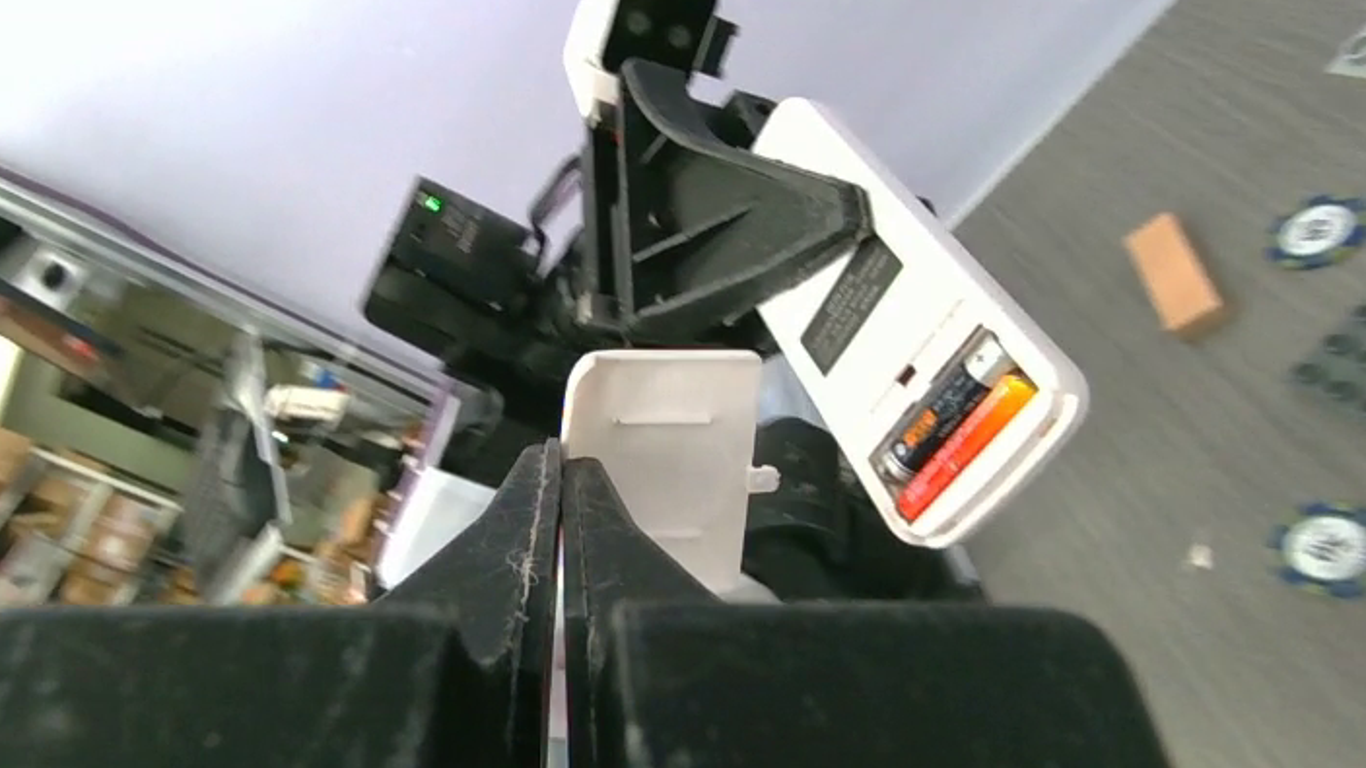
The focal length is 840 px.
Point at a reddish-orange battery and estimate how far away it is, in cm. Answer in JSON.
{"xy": [1011, 395], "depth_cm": 17.2}
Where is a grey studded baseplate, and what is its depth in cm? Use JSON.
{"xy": [1347, 372], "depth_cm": 35.0}
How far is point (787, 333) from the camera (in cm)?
23.6
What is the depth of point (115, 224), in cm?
70.8
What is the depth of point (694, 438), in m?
0.145
